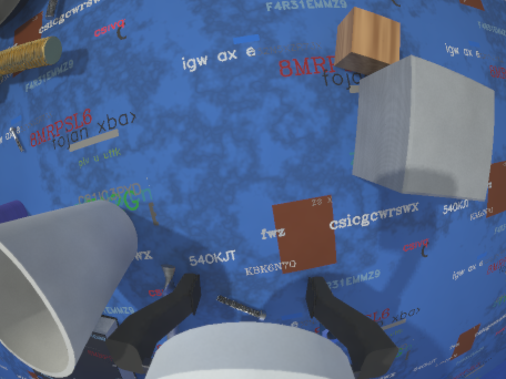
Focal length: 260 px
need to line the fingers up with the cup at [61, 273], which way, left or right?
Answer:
Left.
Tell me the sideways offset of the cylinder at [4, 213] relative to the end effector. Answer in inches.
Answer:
7.5 inches left.
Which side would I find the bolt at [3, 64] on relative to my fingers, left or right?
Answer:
Left.
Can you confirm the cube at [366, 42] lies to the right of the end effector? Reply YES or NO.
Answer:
YES.
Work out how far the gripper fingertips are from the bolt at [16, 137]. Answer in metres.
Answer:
0.219 metres.
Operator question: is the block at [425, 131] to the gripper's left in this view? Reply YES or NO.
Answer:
NO.
